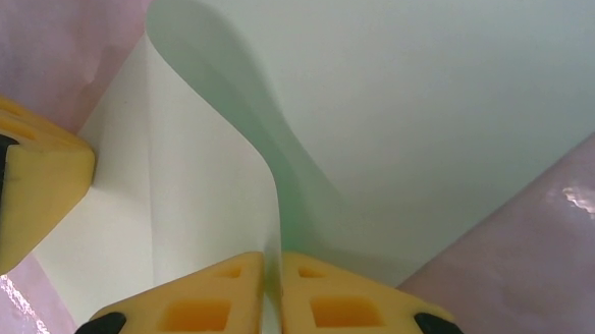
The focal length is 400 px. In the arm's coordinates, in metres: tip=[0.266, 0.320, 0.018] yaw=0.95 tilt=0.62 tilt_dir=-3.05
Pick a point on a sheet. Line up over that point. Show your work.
Sheet: at (401, 23)
Going straight down, the gripper lands at: (286, 258)
Gap right in the image ≈ 0.029 m
Gap up in the image ≈ 0.056 m
Image right, in the arm's axes = (cos(yaw), sin(yaw)) = (cos(0.95), sin(0.95)) = (0.582, 0.813)
Image up, in the arm's axes = (-sin(yaw), cos(yaw)) = (-0.813, 0.582)
Move = gap right * image right + gap up * image up = 0.029 * (0.582, 0.813) + 0.056 * (-0.813, 0.582) = (-0.029, 0.056) m
Goal = tip + move = (0.266, 0.320) + (-0.029, 0.056) = (0.237, 0.376) m
Length of the move = sqrt((-0.029)^2 + 0.056^2) = 0.063 m
Lined up to begin with (within 0.02 m)? 0.063 >= 0.02, so no
